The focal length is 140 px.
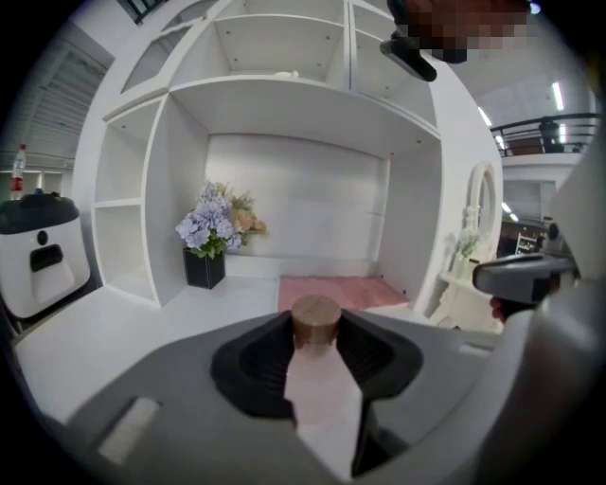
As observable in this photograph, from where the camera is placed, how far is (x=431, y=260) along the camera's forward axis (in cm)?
31.4

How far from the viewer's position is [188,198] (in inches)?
13.40

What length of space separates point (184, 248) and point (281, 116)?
0.453 m

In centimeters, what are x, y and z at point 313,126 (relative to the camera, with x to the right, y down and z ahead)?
(2.1, -32.8, 34.3)

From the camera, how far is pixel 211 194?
28.0 centimetres

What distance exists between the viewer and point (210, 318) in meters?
0.257

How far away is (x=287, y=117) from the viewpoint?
1.010ft

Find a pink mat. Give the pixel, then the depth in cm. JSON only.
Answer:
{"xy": [340, 290], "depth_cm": 41.9}

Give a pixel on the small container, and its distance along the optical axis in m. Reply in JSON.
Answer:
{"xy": [315, 320], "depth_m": 0.086}

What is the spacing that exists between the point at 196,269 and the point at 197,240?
0.488 ft

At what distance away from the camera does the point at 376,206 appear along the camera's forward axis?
0.514 m

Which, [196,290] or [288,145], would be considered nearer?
[196,290]

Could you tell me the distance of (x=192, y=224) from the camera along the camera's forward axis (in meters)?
0.243

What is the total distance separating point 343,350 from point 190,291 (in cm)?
43.4

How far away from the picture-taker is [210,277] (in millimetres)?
357

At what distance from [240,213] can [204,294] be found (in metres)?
0.248

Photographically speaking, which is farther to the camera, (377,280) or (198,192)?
(377,280)

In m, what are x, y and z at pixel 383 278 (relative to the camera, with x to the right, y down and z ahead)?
(0.297, 0.145, 0.498)

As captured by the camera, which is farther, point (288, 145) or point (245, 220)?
point (288, 145)
